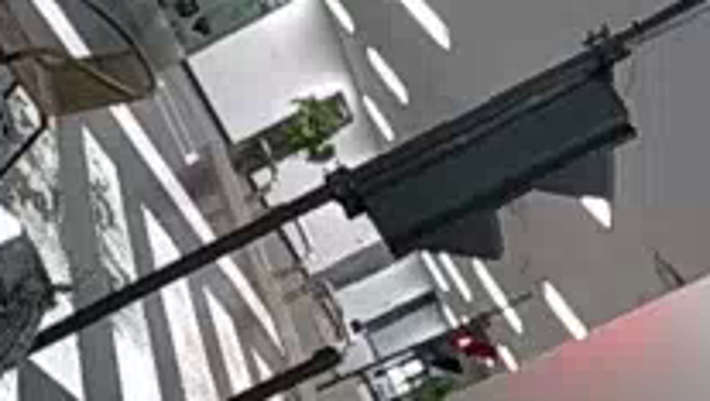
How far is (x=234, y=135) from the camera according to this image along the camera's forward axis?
7.808 metres

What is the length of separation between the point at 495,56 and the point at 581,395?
367.1 cm

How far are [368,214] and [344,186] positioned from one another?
3.99 inches

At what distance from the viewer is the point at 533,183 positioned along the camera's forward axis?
6.670 ft

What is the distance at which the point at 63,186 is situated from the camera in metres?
3.422

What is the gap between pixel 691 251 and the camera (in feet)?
14.351

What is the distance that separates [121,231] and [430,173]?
8.135 feet

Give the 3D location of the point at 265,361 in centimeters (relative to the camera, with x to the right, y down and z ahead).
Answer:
(-78.6, 140.0, 636.4)

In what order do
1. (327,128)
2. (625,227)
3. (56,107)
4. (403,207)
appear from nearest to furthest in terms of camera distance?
(403,207)
(56,107)
(625,227)
(327,128)

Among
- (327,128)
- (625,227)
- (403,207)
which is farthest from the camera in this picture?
(327,128)

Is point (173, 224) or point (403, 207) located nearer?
point (403, 207)

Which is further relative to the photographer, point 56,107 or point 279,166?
point 279,166

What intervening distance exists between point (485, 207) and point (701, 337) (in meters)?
0.784

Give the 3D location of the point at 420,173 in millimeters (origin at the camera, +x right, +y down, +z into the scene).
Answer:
(164, -71, 2029)

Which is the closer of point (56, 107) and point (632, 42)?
point (632, 42)

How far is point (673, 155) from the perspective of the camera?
407.6 centimetres

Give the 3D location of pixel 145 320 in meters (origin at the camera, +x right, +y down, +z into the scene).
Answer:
(-1.088, 0.622, 3.732)

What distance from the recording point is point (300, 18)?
24.990 feet

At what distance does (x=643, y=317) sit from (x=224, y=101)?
5950mm

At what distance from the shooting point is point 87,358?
108.74 inches

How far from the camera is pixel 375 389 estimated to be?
9.111m

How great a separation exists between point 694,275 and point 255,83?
4.693 metres

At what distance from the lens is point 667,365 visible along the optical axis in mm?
2233
